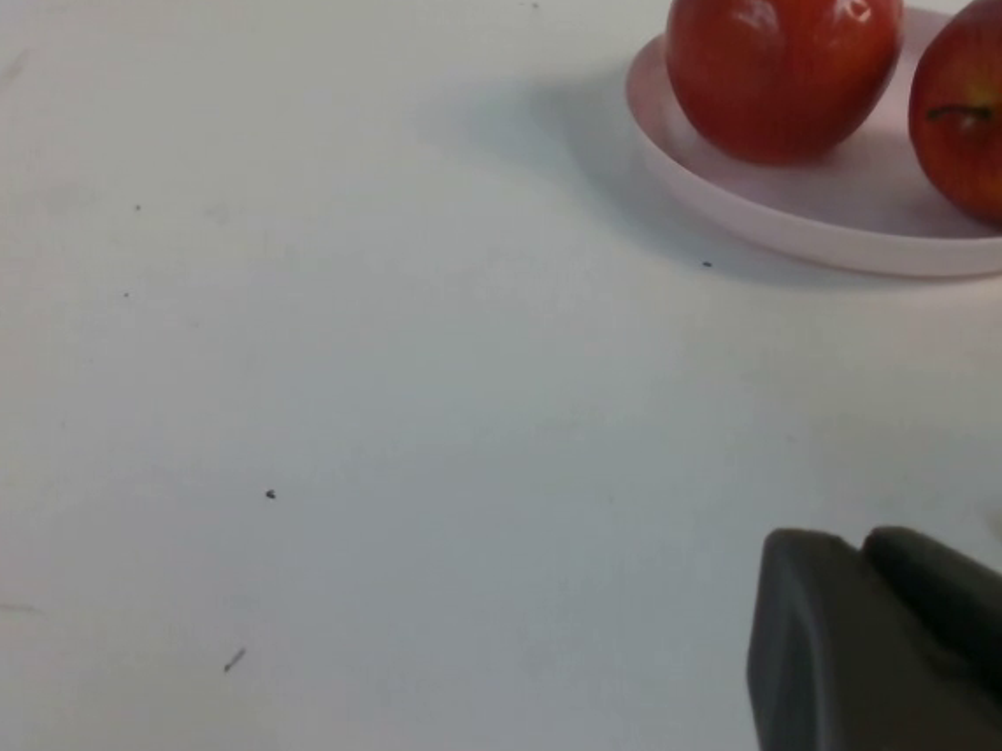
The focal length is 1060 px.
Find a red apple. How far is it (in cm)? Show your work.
Pixel: (957, 111)
Edge pixels: (957, 14), (957, 204)
Span in pixels = 204 - 14 = 190 px
Actual span ≈ 5.9 cm
Depth = focal length · actual span / span in pixels = 1060 · 5.9 / 190 = 32.9 cm
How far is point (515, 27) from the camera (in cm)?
49.8
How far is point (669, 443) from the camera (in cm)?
29.1
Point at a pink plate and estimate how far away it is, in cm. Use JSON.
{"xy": [858, 211], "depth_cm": 37.0}
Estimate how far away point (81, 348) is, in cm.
33.2
